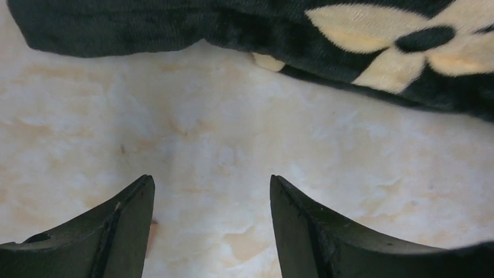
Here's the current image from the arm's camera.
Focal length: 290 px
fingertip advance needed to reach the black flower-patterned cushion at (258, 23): 4.1 in.
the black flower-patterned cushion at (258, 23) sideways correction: Right: 1.2 in.
